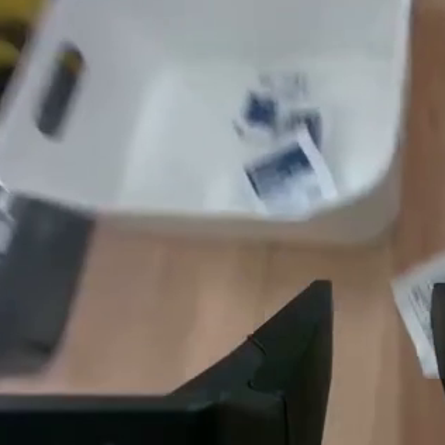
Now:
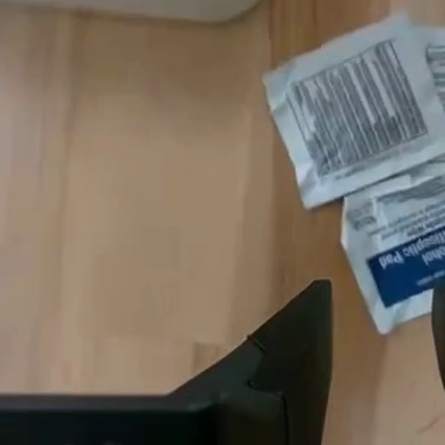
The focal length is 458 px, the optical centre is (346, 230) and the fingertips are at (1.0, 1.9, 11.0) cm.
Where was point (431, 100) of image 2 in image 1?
out of view
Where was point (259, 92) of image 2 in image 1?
[388, 292]
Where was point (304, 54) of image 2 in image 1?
[418, 265]
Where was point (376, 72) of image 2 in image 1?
out of view
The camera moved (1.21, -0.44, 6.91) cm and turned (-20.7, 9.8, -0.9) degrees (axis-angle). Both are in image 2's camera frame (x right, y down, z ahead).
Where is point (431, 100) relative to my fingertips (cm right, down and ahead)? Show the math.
Match in image 1: out of view, so can't triangulate
Depth ≈ 15.4 cm
Right of the camera = (x - centre x) × depth / focal length = (431 - 346) × 15.4 / 458 = 2.9 cm
Down from the camera = (y - centre y) × depth / focal length = (100 - 230) × 15.4 / 458 = -4.4 cm
Offset = (right, down, depth) - fingertips = (2.9, -4.4, 15.4) - (1.0, 1.9, 11.0) = (1.9, -6.3, 4.4) cm
Between the fingers? no
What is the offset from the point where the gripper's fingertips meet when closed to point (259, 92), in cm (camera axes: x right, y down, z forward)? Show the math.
Match in image 1: (388, 292)
Lens distortion: small
Corrected for the turn = (388, 292) rotated by (20.7, -9.8, 0.9) degrees = (309, 124)
Disparity in x = 309 - 259 = 50 px
Pixels from centre = 309 - 346 = -37 px
Depth = (focal length × move right - pixels from centre × move ahead) / disparity = (458 × 1.21 - (-37) × 6.91) / 50 = (554.18 - (-255.67)) / 50 = 809.85 / 50 = 16.2 cm
Right of the camera = (x - centre x) × depth / focal length = (259 - 346) × 16.2 / 458 = -3.1 cm
Down from the camera = (y - centre y) × depth / focal length = (92 - 230) × 16.2 / 458 = -4.9 cm
Offset = (right, down, depth) - fingertips = (-3.1, -4.9, 16.2) - (1.0, 1.9, 11.0) = (-4.1, -6.8, 5.2) cm
Between the fingers? no
